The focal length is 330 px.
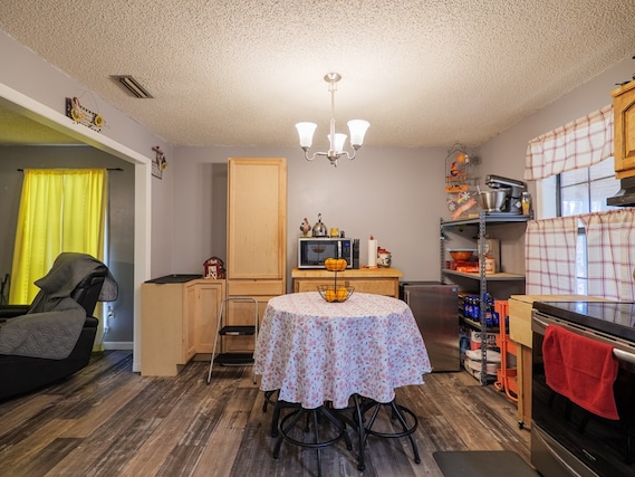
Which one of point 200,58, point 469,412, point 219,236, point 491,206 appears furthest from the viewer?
point 219,236

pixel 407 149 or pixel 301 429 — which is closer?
pixel 301 429

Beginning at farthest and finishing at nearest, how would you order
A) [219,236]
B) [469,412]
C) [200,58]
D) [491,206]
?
[219,236] → [491,206] → [469,412] → [200,58]

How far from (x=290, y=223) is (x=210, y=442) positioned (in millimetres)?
2425

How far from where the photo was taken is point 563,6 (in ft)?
5.31

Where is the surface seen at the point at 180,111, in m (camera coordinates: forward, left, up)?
(2.88, 1.22, 1.13)

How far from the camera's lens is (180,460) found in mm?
1877

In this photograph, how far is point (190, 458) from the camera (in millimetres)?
1901

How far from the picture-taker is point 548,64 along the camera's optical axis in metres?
2.13

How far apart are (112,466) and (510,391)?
113 inches

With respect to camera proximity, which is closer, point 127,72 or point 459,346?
point 127,72

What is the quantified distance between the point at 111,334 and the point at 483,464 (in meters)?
3.90

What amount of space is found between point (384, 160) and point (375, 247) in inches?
43.3

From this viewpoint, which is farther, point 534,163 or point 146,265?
point 146,265

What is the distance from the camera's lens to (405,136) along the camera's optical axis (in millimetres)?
3616

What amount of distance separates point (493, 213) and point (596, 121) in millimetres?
955

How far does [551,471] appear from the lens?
1.68 meters

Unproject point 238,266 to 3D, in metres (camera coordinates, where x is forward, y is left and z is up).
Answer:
(3.46, 0.84, -0.29)

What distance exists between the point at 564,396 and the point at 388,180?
2.85 m

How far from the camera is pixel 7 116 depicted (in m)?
2.95

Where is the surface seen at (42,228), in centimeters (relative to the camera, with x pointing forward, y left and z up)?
(367, 313, 12)

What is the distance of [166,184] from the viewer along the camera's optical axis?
3742 mm

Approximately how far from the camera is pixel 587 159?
2279 millimetres
